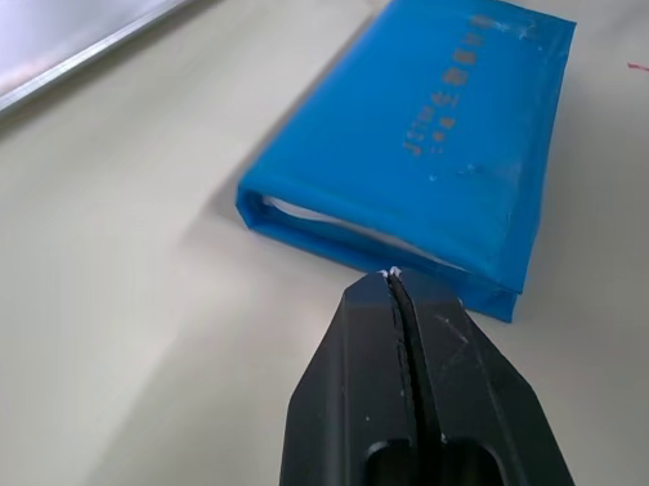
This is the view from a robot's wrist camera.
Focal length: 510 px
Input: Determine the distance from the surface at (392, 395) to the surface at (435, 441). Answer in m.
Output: Somewhere around 0.007 metres.
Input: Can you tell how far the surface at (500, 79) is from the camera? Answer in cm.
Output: 18.9 centimetres from the camera.
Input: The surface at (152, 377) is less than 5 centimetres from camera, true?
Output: No.
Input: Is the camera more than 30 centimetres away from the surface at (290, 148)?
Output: No.
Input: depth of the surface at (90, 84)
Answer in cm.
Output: About 19.3 centimetres.
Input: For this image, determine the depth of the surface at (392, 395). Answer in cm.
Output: Its depth is about 6.1 centimetres.
